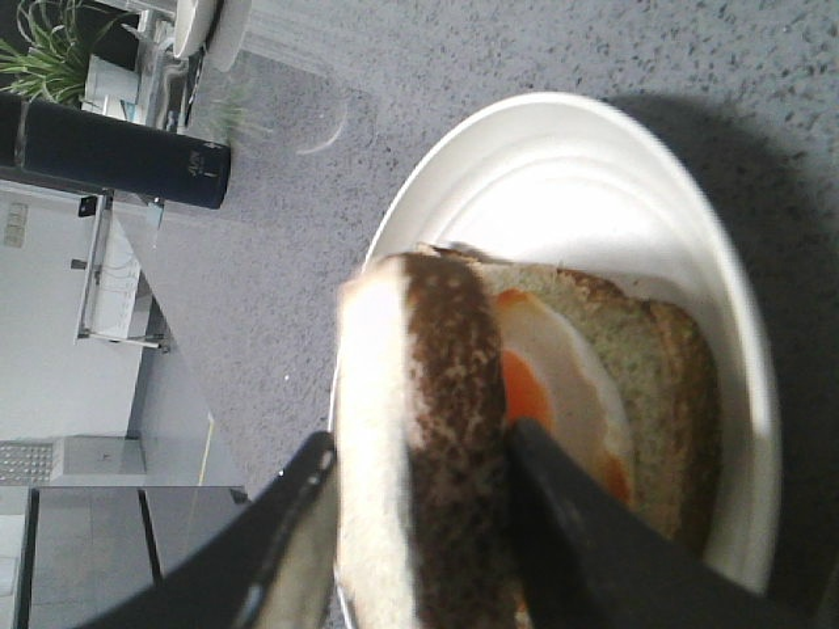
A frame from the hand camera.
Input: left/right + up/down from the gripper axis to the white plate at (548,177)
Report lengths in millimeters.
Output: right by 40 millimeters and up by 34 millimeters
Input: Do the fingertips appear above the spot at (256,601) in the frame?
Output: yes
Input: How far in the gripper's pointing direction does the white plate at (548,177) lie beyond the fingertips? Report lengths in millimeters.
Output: 115 millimeters
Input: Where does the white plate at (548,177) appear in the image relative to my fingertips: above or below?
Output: above
